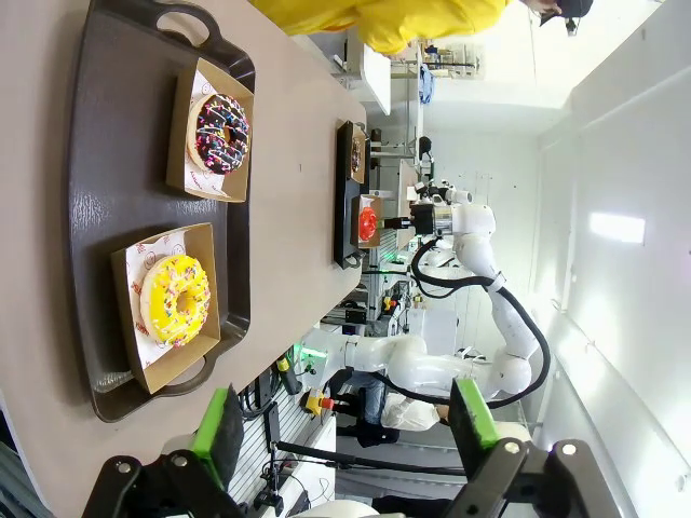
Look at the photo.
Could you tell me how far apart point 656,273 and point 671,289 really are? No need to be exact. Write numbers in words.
Twenty-two centimetres.
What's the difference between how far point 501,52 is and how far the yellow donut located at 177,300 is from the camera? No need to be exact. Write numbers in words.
Three hundred fifty centimetres.
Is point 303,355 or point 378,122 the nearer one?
Point 303,355.
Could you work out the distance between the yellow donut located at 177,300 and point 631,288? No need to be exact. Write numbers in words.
Three hundred twenty-five centimetres.
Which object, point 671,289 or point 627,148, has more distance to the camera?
Point 627,148.
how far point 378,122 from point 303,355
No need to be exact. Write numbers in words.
Three hundred fifty-four centimetres.
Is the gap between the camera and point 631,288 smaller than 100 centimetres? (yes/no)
No.
